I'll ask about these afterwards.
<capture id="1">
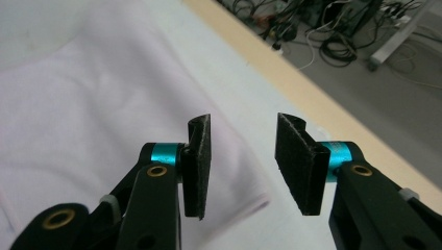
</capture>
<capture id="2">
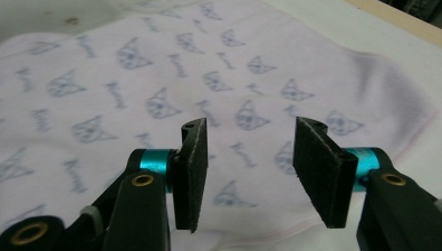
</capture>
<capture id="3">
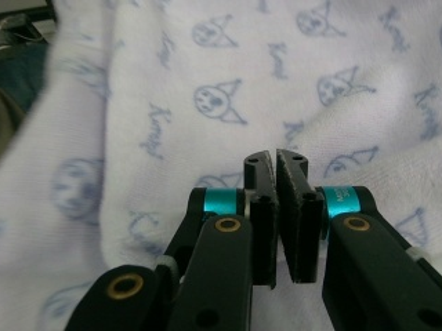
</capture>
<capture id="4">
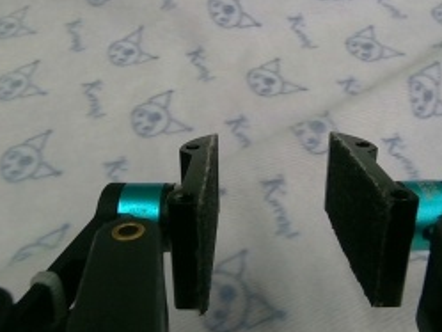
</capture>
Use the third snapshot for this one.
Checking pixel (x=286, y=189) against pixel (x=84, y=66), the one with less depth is pixel (x=286, y=189).
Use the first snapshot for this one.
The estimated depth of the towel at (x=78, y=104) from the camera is thirty centimetres.
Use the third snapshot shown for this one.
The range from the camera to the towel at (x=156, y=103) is fourteen centimetres.
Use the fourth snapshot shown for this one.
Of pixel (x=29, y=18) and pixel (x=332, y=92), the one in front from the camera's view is pixel (x=332, y=92).
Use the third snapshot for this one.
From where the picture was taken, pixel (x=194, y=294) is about five centimetres away.
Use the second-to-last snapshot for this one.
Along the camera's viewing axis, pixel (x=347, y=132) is thirteen centimetres out.
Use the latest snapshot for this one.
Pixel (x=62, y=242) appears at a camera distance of fifteen centimetres.
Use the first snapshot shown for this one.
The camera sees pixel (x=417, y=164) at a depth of one hundred centimetres.
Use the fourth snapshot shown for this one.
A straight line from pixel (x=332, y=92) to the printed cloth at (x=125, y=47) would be twelve centimetres long.
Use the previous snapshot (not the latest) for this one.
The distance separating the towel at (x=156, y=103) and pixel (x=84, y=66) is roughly six centimetres.
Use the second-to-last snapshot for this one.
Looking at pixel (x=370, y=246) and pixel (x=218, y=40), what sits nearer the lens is pixel (x=370, y=246).
